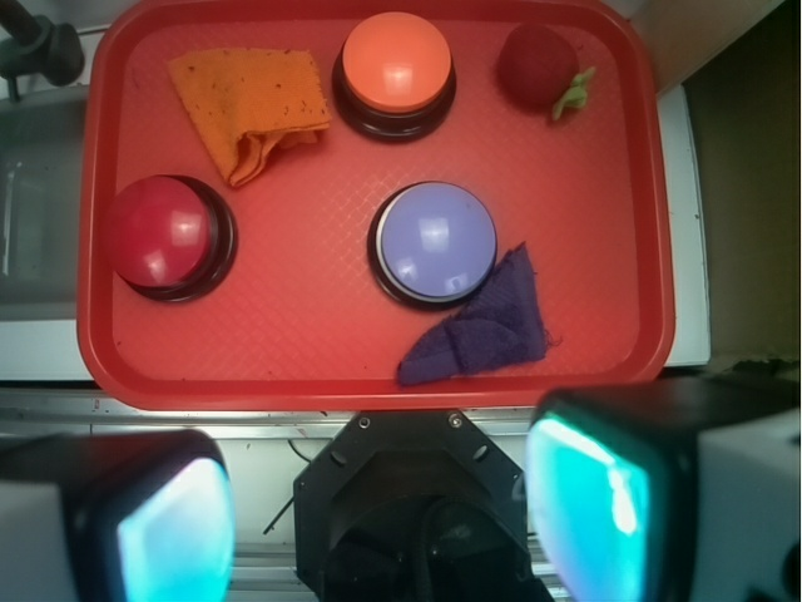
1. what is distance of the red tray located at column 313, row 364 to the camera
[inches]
11.6 in
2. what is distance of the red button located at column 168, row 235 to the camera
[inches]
10.4 in
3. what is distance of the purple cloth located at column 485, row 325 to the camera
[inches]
10.7 in
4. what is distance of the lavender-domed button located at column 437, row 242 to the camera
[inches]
10.5 in
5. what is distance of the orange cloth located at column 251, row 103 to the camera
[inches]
10.4 in
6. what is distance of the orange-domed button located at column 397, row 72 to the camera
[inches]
10.8 in
